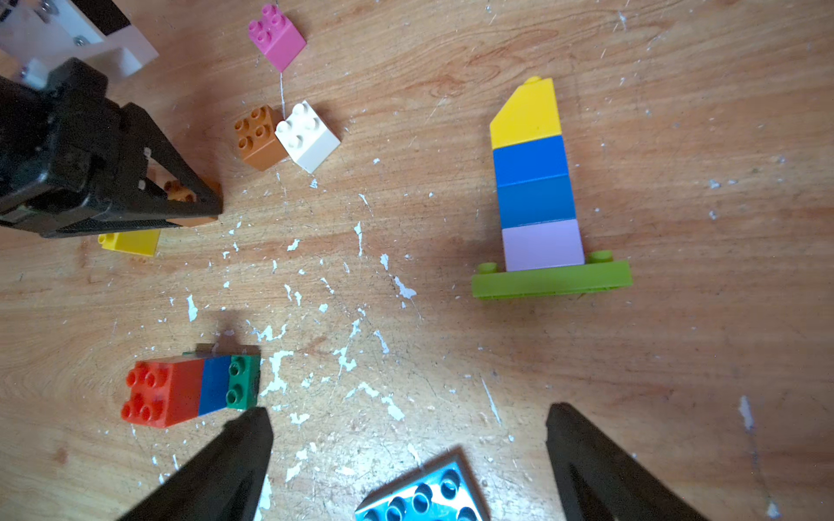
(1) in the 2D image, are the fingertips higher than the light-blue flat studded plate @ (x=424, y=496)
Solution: Yes.
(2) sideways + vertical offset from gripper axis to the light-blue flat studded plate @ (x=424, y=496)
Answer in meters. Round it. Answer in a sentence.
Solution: The sideways and vertical offset from the gripper's axis to the light-blue flat studded plate @ (x=424, y=496) is 0.01 m right and 0.08 m down.
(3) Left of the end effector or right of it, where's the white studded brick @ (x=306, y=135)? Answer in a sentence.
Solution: To line up with the white studded brick @ (x=306, y=135), the gripper must shift left.
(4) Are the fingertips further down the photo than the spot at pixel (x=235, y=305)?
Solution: Yes.
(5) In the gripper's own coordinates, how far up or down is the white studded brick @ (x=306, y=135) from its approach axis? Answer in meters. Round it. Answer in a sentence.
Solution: The up/down move of the end effector in its own frame that lines it up with the white studded brick @ (x=306, y=135) is 0.07 m up.
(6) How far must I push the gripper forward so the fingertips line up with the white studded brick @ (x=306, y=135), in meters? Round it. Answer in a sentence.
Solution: The forward distance from the fingertips along the gripper's pointing direction to the white studded brick @ (x=306, y=135) is 0.15 m.
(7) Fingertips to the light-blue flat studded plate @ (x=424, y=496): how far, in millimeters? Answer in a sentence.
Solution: The gap between the jaw tips and the light-blue flat studded plate @ (x=424, y=496) is about 79 mm.
